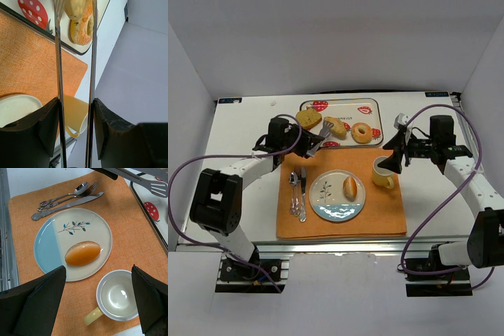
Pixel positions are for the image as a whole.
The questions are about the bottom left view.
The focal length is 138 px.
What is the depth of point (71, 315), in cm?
30.4
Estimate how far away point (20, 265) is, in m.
0.35
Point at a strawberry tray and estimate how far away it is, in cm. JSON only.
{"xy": [166, 226], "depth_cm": 37.0}
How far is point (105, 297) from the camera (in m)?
0.23
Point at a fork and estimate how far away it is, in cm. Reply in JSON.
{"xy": [88, 191], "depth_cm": 41.9}
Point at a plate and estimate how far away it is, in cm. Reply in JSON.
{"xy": [49, 244], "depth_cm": 36.6}
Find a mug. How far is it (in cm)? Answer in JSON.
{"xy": [117, 296], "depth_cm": 25.0}
